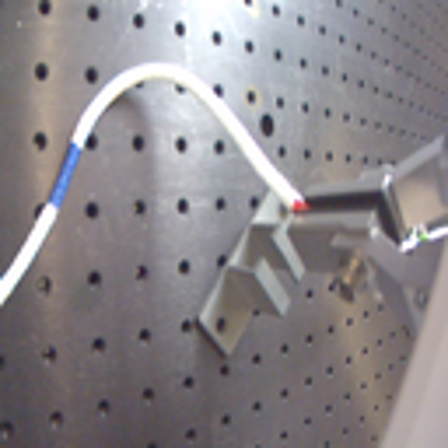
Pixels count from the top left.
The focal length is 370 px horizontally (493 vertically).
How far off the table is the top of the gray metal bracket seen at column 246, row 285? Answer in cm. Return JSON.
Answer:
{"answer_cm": 2.9}
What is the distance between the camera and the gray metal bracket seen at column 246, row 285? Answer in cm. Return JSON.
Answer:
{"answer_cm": 20.3}
